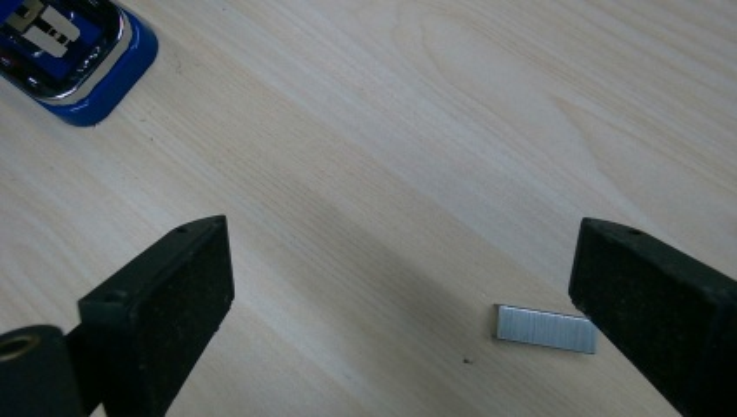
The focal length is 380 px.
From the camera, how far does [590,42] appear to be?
0.547 ft

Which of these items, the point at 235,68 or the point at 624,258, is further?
the point at 235,68

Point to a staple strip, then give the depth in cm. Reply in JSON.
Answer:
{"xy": [546, 329], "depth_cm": 13.7}

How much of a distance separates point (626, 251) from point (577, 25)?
0.14 metres

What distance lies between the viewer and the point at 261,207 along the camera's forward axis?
0.16 meters

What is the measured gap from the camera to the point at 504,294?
0.15 meters

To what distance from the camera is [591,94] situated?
0.16 m

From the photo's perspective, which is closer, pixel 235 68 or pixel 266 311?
pixel 266 311

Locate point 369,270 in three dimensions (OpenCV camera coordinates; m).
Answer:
(0.001, 0.025, 0.152)

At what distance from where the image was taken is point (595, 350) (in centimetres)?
14.1

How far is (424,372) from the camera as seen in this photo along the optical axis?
0.470 feet

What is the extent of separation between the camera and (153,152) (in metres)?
0.17

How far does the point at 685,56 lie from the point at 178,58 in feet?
0.75

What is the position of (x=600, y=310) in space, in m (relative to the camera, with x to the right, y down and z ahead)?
(0.052, 0.023, 0.085)

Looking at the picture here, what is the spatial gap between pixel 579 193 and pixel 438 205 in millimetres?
58

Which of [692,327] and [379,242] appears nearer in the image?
[692,327]

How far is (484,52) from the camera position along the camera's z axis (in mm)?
169

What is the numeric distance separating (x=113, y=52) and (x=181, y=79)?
2.8 cm
